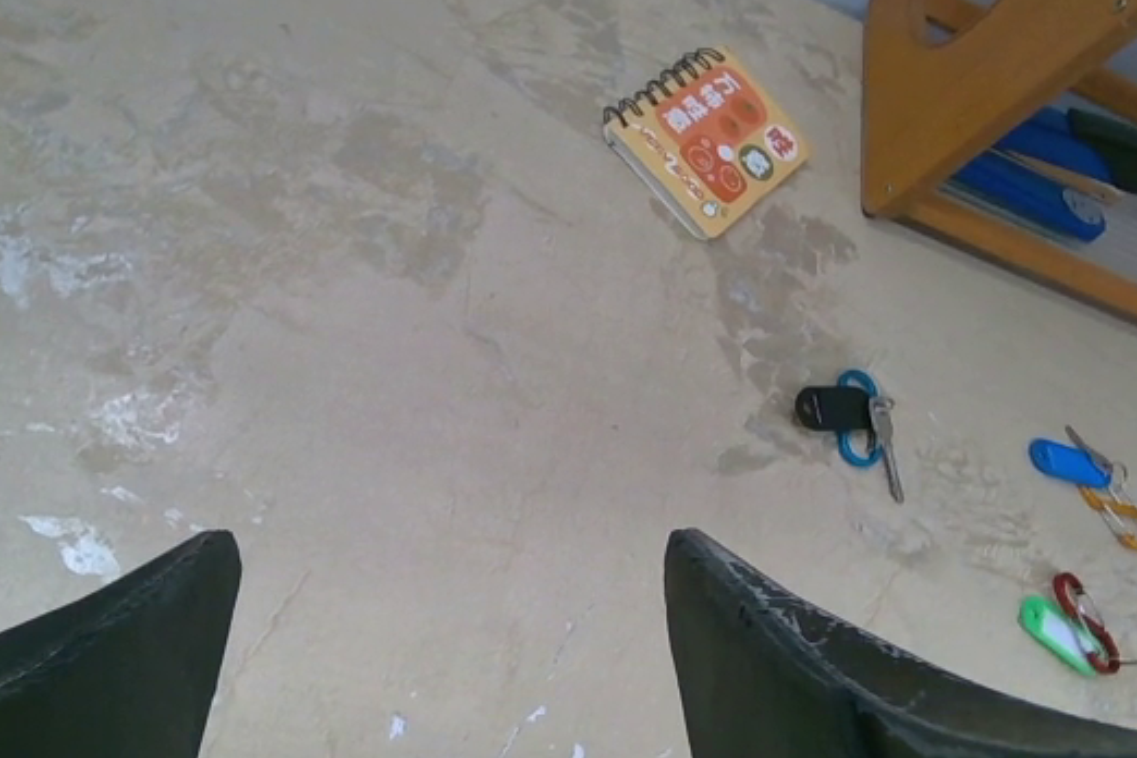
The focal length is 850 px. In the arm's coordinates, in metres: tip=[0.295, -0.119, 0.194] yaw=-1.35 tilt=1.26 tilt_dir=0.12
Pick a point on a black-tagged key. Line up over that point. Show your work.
Black-tagged key: at (837, 410)
Spot straight below the gripper: (319, 668)
Error right in the image ≈ 0.235 m
Error up in the image ≈ 0.125 m
Image right, in the arm's axes = (cos(yaw), sin(yaw)) = (cos(-1.35), sin(-1.35)) = (0.219, -0.976)
Image up, in the arm's axes = (-sin(yaw), cos(yaw)) = (0.976, 0.219)
Move = error right · image right + error up · image up = 0.235 · (0.219, -0.976) + 0.125 · (0.976, 0.219) = (0.173, -0.202) m
Goal = tip + move = (0.295, -0.119) + (0.173, -0.202) = (0.468, -0.321) m
Length of the move = √(0.173² + (-0.202)²) = 0.266 m
Already lined up (within 0.02 m)? 0.266 ≥ 0.02, so no
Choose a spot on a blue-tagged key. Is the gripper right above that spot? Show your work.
Blue-tagged key: at (1059, 460)
Spot straight below the gripper: (319, 668)
Error right in the image ≈ 0.384 m
Error up in the image ≈ 0.117 m
Image right, in the arm's axes = (cos(yaw), sin(yaw)) = (cos(-1.35), sin(-1.35)) = (0.219, -0.976)
Image up, in the arm's axes = (-sin(yaw), cos(yaw)) = (0.976, 0.219)
Move = error right · image right + error up · image up = 0.384 · (0.219, -0.976) + 0.117 · (0.976, 0.219) = (0.198, -0.349) m
Goal = tip + move = (0.295, -0.119) + (0.198, -0.349) = (0.493, -0.468) m
Length of the move = √(0.198² + (-0.349)²) = 0.401 m
Lined up (within 0.02 m)? 0.401 ≥ 0.02, so no
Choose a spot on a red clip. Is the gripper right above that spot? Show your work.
Red clip: at (1068, 591)
Spot straight below the gripper: (319, 668)
Error right in the image ≈ 0.367 m
Error up in the image ≈ 0.047 m
Image right, in the arm's axes = (cos(yaw), sin(yaw)) = (cos(-1.35), sin(-1.35)) = (0.219, -0.976)
Image up, in the arm's axes = (-sin(yaw), cos(yaw)) = (0.976, 0.219)
Move = error right · image right + error up · image up = 0.367 · (0.219, -0.976) + 0.047 · (0.976, 0.219) = (0.126, -0.348) m
Goal = tip + move = (0.295, -0.119) + (0.126, -0.348) = (0.421, -0.467) m
Length of the move = √(0.126² + (-0.348)²) = 0.370 m
Lined up (within 0.02 m)? 0.370 ≥ 0.02, so no
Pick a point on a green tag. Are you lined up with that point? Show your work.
Green tag: at (1048, 628)
Spot straight below the gripper: (319, 668)
Error right in the image ≈ 0.350 m
Error up in the image ≈ 0.028 m
Image right, in the arm's axes = (cos(yaw), sin(yaw)) = (cos(-1.35), sin(-1.35)) = (0.219, -0.976)
Image up, in the arm's axes = (-sin(yaw), cos(yaw)) = (0.976, 0.219)
Move = error right · image right + error up · image up = 0.350 · (0.219, -0.976) + 0.028 · (0.976, 0.219) = (0.104, -0.335) m
Goal = tip + move = (0.295, -0.119) + (0.104, -0.335) = (0.399, -0.454) m
Length of the move = √(0.104² + (-0.335)²) = 0.351 m
Lined up (within 0.02 m)? 0.351 ≥ 0.02, so no
